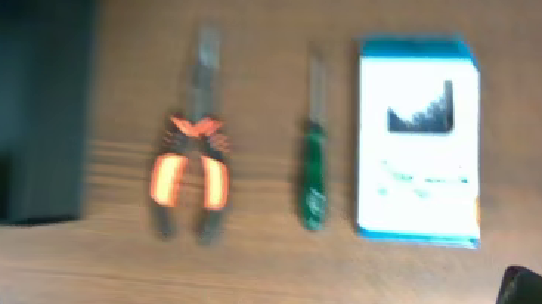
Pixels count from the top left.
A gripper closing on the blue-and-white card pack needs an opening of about 3.1 inches.
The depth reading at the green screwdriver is 13.3 inches.
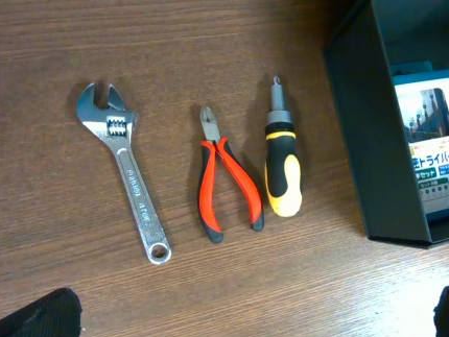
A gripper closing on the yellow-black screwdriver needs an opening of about 0.9 inches.
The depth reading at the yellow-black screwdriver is 10.6 inches.
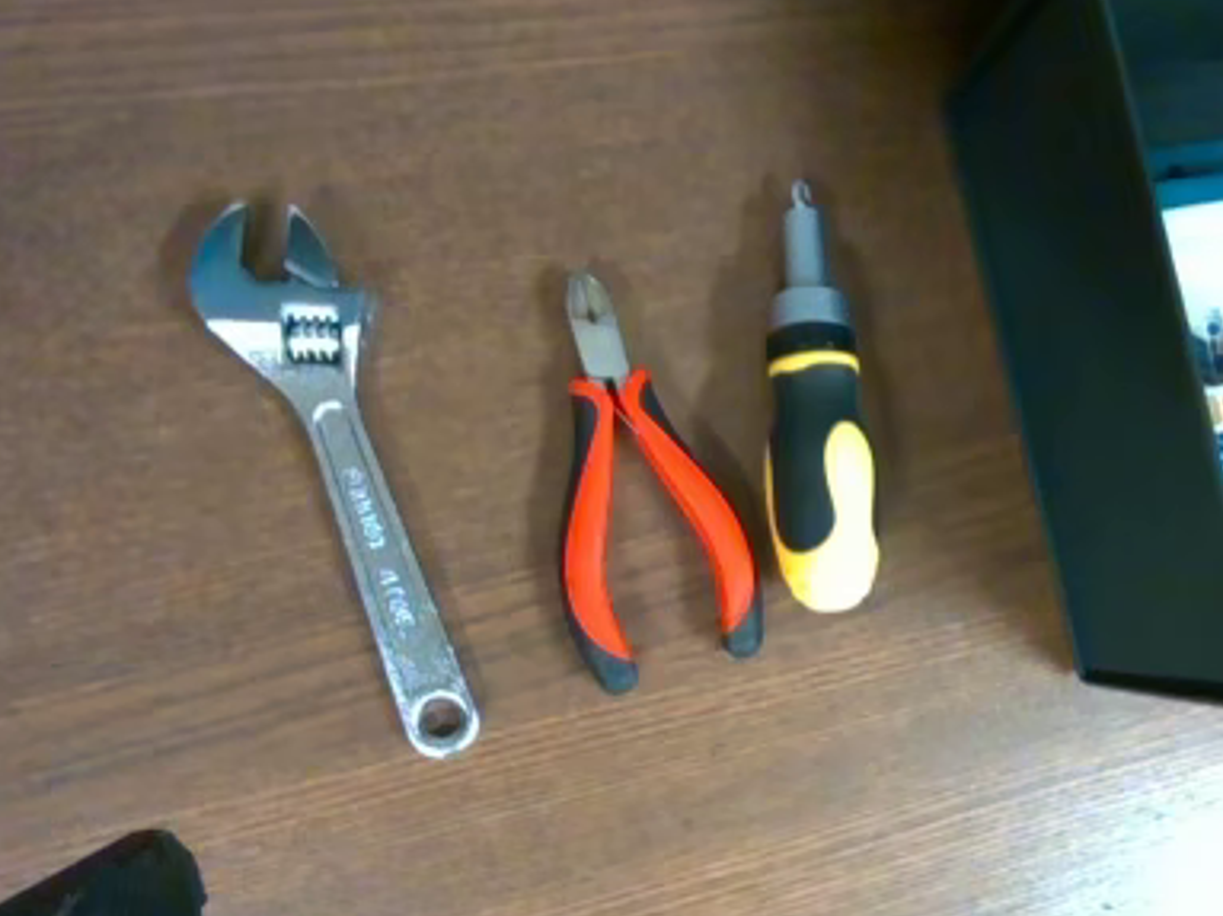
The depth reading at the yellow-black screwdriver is 10.6 inches.
